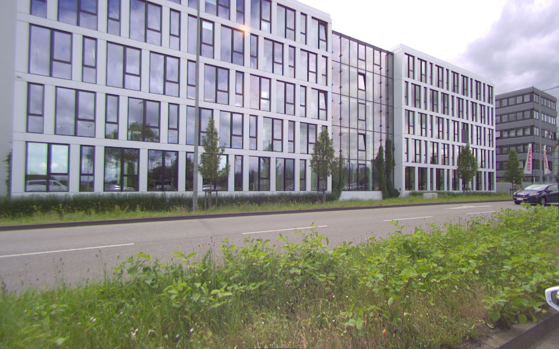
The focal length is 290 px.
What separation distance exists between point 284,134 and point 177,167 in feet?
33.5

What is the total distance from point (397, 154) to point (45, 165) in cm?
3495

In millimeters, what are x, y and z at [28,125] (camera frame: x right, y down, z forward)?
(-15673, -3020, 17733)

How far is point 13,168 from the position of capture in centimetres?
1708

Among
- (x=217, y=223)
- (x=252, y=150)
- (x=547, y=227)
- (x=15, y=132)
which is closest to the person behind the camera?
(x=547, y=227)

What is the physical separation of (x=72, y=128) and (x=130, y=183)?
4853 millimetres

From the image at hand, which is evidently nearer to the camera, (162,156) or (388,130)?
(162,156)

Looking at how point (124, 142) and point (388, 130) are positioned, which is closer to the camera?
point (124, 142)

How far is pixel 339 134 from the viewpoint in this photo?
106 ft

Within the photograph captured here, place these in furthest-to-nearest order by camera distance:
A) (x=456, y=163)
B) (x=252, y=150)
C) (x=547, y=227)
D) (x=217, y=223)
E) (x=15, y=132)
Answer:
(x=456, y=163) → (x=252, y=150) → (x=15, y=132) → (x=217, y=223) → (x=547, y=227)

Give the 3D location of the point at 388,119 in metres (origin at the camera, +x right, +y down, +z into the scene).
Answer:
(14.08, -7.17, 37.74)

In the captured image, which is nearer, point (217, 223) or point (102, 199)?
point (217, 223)

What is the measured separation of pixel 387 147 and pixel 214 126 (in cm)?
2488

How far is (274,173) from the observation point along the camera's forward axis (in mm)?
31730

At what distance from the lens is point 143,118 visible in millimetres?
20963

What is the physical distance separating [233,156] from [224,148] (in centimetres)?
98

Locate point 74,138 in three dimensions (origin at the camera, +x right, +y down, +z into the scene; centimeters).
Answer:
(-1347, -239, 1867)

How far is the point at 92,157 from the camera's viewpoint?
19.2 metres

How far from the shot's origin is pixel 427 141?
39.2 m

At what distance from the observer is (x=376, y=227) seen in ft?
29.2

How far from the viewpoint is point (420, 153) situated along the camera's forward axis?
126 feet

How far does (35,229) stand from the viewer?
790 cm

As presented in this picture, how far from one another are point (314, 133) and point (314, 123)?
0.96 meters
